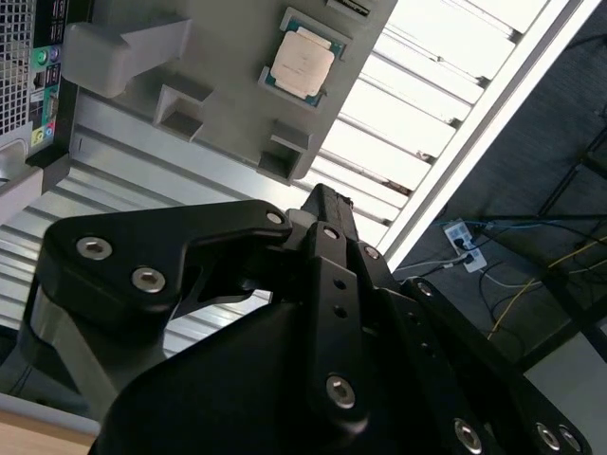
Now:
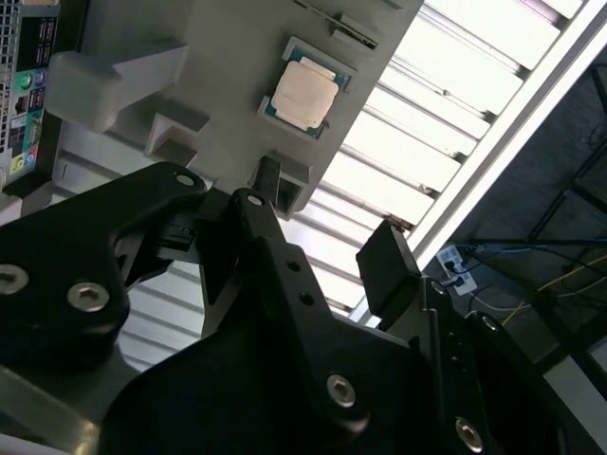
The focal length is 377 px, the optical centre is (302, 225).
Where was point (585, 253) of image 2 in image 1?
[598, 228]
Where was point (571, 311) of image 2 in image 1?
[582, 287]
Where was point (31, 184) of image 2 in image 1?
[51, 156]
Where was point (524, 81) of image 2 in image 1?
[516, 44]
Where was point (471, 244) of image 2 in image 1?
[481, 221]
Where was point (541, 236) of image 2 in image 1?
[551, 211]
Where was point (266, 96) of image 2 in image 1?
[266, 66]
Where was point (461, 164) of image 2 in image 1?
[456, 129]
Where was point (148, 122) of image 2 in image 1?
[155, 94]
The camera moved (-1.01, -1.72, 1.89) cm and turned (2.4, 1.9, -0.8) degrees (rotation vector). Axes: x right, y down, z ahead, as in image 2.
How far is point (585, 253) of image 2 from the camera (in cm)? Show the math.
Same point in image 1: (598, 228)
Lens distortion: small
With the camera's turn undone = (598, 228) rotated by (-2.4, -1.9, 0.8) degrees = (579, 247)
Shift in x = 579 - 585 = -6 px, too small to triangulate
Estimated depth ≈ 133.3 cm
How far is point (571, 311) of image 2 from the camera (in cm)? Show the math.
Same point in image 1: (582, 287)
Lens distortion: small
With the camera's turn undone = (582, 287) rotated by (-2.4, -1.9, 0.8) degrees = (564, 305)
Shift in x = 564 - 571 = -7 px, too small to triangulate
Estimated depth ≈ 147.2 cm
